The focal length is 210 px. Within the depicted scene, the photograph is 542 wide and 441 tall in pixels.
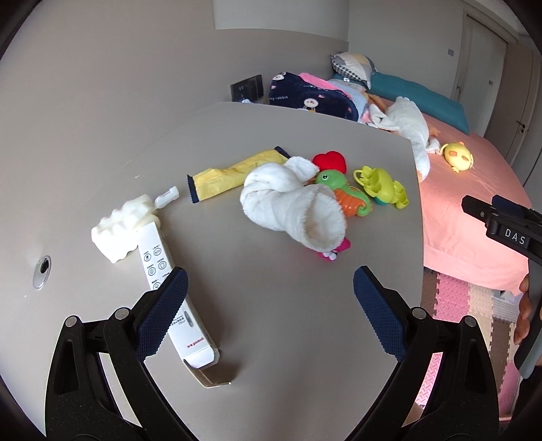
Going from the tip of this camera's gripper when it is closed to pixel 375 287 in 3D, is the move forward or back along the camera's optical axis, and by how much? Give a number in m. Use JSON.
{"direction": "back", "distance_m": 0.049}

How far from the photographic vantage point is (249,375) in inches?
4.92

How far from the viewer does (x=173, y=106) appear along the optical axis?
37.6 cm

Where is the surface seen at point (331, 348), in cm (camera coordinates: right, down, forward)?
(4.7, 10.5, 13.7)

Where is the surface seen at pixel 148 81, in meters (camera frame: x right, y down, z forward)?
(-0.240, -0.260, 0.289)

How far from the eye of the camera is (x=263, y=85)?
656mm

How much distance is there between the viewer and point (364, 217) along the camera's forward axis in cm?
22.5

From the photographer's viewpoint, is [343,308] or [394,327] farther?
[343,308]

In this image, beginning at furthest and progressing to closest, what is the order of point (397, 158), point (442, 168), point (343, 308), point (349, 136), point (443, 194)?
1. point (442, 168)
2. point (443, 194)
3. point (349, 136)
4. point (397, 158)
5. point (343, 308)

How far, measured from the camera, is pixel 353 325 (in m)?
0.15

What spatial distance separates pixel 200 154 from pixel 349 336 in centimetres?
32.4

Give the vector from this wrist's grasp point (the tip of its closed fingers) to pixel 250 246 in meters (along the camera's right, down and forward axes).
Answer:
(-0.021, -0.005, 0.073)

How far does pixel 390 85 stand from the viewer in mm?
1353

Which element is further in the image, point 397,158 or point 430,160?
point 430,160

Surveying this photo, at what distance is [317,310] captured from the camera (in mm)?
160

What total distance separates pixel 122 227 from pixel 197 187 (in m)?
0.10

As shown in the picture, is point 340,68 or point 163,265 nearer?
point 163,265

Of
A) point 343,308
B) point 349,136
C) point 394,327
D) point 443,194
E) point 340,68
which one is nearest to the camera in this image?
point 394,327

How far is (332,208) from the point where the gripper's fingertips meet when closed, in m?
0.06

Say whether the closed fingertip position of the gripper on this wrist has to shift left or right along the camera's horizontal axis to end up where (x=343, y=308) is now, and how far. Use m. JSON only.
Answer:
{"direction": "right", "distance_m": 0.061}

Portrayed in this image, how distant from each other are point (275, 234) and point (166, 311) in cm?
14.7

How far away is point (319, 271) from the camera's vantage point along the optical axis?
0.18m

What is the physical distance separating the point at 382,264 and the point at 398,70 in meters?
2.99

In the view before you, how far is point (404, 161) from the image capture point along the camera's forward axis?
30.6 centimetres

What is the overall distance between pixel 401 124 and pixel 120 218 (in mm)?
1145

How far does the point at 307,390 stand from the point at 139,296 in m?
0.17

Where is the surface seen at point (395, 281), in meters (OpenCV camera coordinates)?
(0.121, 0.063, 0.172)
